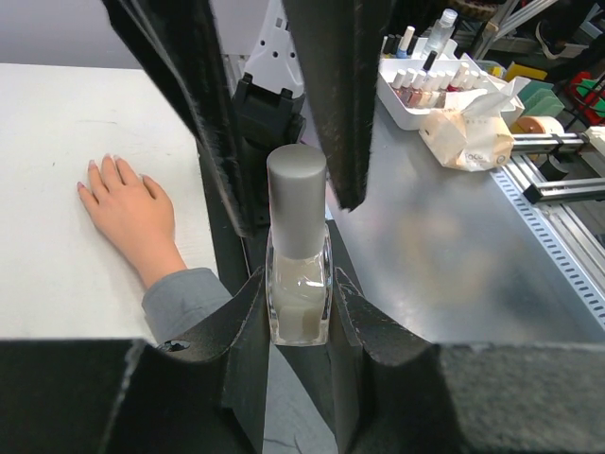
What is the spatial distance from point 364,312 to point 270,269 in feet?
0.117

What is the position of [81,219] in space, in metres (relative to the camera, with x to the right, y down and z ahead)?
(-0.260, -0.015, 0.430)

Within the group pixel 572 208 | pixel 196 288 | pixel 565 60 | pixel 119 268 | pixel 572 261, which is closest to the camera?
pixel 196 288

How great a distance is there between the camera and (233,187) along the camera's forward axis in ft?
0.294

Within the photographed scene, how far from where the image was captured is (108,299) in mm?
384

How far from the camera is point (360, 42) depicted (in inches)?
3.13

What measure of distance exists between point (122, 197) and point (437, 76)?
0.589 m

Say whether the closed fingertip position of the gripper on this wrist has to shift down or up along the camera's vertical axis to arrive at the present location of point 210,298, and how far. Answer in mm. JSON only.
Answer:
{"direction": "down", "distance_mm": 47}

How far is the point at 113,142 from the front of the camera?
1.676 ft

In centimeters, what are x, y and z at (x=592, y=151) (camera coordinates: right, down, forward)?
(59.3, -16.7, 75.6)

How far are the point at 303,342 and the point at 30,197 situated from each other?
1.475ft

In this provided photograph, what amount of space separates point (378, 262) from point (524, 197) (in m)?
0.337

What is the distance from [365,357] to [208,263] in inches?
15.39

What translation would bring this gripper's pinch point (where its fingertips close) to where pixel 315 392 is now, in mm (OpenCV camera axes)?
(12, 139, 214)

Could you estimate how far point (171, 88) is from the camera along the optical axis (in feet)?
0.346

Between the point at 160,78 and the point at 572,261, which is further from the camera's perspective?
the point at 572,261

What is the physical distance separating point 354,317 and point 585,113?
326.1 centimetres

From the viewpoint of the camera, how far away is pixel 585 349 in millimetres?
34

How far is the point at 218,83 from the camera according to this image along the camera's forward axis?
7.7cm

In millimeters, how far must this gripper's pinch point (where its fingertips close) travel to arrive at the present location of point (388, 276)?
349

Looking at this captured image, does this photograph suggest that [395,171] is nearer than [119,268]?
No

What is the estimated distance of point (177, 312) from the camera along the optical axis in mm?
344

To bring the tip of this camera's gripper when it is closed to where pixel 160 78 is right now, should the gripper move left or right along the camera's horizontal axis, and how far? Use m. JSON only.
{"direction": "left", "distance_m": 0.040}

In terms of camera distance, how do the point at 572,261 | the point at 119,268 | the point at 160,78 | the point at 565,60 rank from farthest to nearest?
the point at 565,60
the point at 572,261
the point at 119,268
the point at 160,78

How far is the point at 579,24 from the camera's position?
98.04 inches

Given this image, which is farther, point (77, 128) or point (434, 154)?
point (434, 154)

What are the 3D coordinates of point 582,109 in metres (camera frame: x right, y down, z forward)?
(1.952, -0.867, 2.574)
